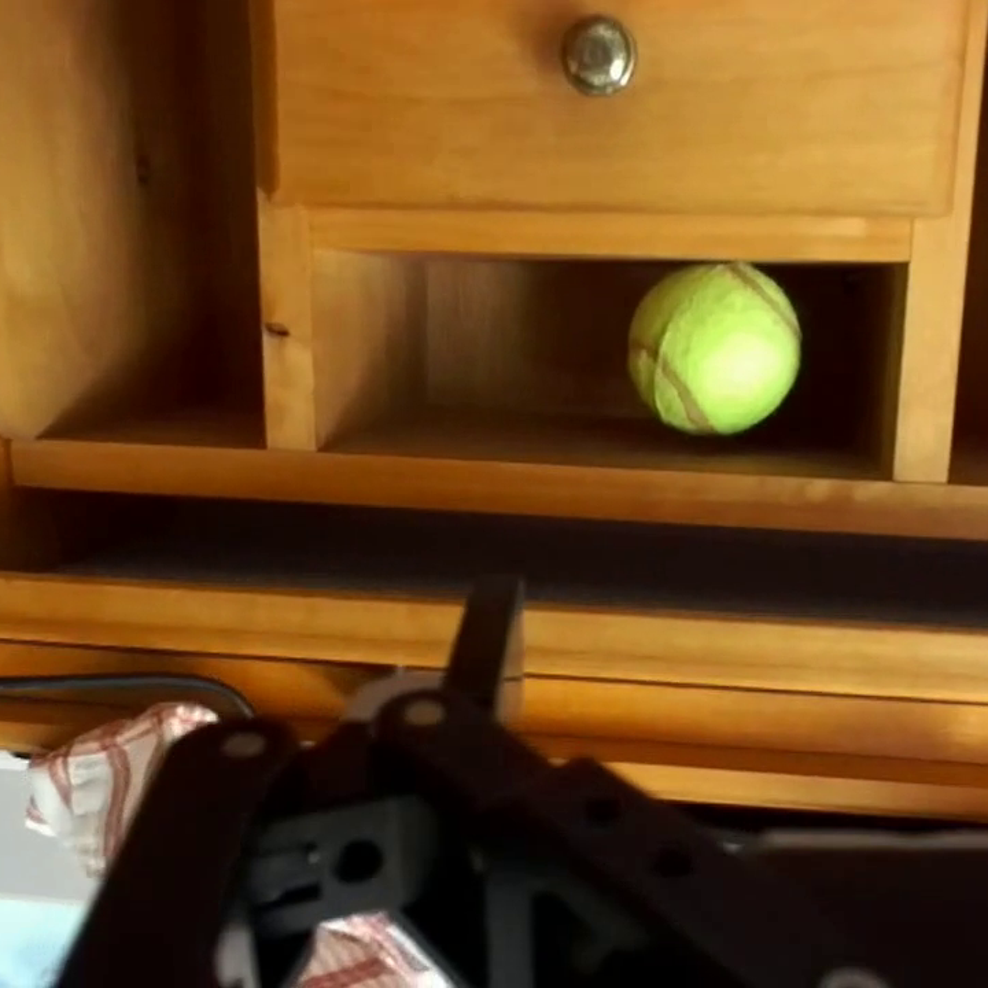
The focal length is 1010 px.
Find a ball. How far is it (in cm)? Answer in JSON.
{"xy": [716, 320], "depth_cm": 34.7}
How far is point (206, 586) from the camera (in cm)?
30.3
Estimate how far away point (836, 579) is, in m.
0.356
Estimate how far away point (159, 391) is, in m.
0.429
